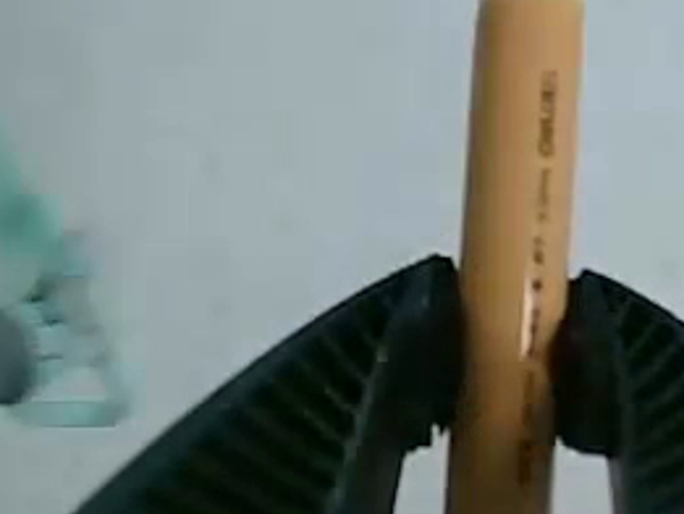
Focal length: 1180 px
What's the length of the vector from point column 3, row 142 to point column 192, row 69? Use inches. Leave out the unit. 2.3
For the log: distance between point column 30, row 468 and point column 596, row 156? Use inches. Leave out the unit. 7.3
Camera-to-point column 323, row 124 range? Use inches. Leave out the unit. 14.7
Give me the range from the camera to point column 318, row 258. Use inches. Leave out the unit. 14.4
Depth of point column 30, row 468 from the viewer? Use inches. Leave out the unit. 13.9
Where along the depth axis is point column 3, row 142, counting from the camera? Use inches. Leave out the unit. 14.6
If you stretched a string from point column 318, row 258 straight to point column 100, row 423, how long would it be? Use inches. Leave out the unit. 2.9
